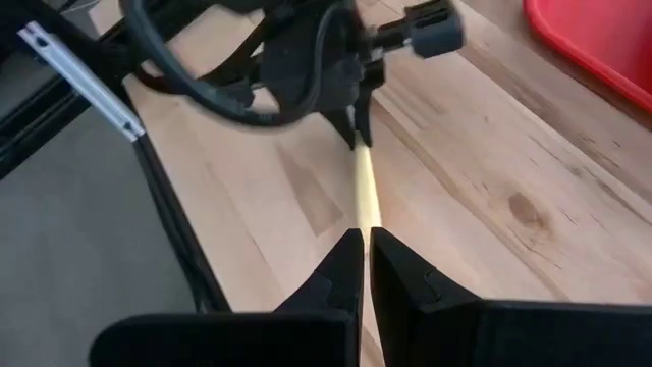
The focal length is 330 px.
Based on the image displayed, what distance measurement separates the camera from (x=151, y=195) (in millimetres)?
380

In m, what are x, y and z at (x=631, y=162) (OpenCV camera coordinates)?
(0.223, -0.017, 0.245)

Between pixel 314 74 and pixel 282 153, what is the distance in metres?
0.172

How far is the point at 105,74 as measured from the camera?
43.1 centimetres

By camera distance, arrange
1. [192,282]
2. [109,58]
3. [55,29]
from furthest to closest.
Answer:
1. [109,58]
2. [55,29]
3. [192,282]

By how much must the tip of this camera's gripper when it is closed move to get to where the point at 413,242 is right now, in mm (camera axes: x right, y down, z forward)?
(56, 28, 164)

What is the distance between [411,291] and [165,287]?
33.3 cm

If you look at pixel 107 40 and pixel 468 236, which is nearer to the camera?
pixel 468 236

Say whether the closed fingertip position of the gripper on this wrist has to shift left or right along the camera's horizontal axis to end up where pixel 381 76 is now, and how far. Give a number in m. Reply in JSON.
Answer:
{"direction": "right", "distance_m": 0.025}

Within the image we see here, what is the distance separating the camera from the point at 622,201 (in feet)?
0.783

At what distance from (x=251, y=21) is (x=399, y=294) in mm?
430

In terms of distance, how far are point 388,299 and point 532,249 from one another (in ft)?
0.720

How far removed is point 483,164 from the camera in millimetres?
276

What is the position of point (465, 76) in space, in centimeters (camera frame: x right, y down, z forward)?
(12.3, -10.0, 30.5)

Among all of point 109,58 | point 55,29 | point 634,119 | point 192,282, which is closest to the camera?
point 634,119

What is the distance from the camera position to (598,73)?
25.3 cm

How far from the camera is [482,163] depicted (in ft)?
0.906

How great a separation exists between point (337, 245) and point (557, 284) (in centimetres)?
22.2

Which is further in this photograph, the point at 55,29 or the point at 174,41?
the point at 174,41

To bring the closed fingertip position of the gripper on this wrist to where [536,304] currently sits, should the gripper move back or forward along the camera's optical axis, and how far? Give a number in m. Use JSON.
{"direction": "back", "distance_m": 0.073}

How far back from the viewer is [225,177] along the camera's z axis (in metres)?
0.350

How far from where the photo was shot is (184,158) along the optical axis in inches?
14.76

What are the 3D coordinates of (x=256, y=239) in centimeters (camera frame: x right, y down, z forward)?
(-7.3, 5.1, 31.7)

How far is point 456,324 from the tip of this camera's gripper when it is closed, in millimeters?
66

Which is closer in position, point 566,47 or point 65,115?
point 566,47

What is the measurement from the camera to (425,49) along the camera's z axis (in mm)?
216

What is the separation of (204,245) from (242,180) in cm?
7.5
